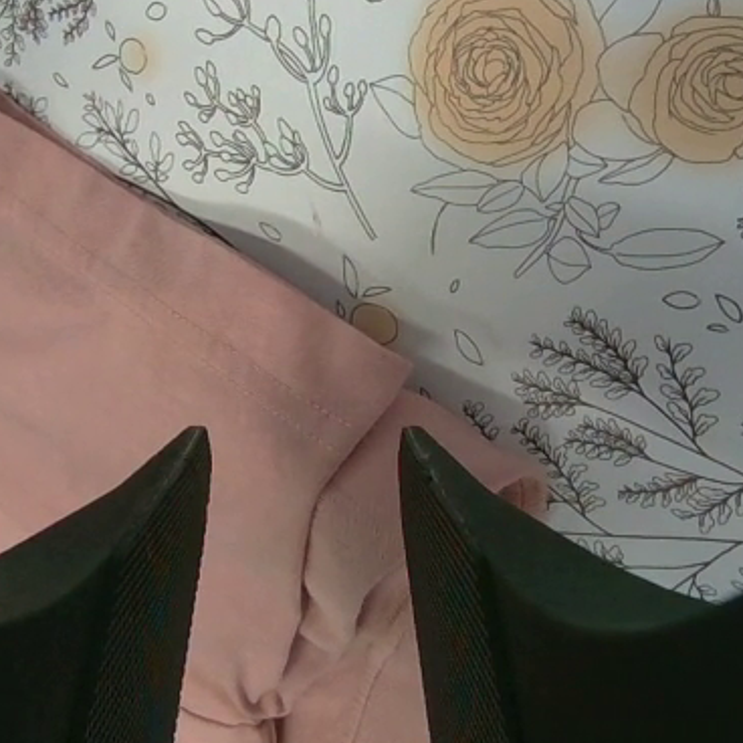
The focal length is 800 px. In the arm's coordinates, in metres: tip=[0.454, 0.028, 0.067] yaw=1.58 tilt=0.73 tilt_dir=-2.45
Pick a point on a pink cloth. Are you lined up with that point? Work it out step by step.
Pink cloth: at (15, 328)
Where the gripper would land if lowered vertically: (379, 384)
Error right in the picture ~ -0.110 m
Error up in the picture ~ -0.003 m
Picture right, in the arm's axes = (cos(yaw), sin(yaw)) = (cos(1.58), sin(1.58)) = (-0.009, 1.000)
Picture up, in the arm's axes = (-sin(yaw), cos(yaw)) = (-1.000, -0.009)
Move = error right * picture right + error up * picture up = -0.110 * (-0.009, 1.000) + (-0.003) * (-1.000, -0.009) = (0.004, -0.110) m
New position = tip + move = (0.454, 0.028) + (0.004, -0.110) = (0.458, -0.082) m
Distance to move = sqrt(0.004**2 + (-0.110)**2) = 0.110 m
Lined up (within 0.02 m)? 0.110 >= 0.02, so no
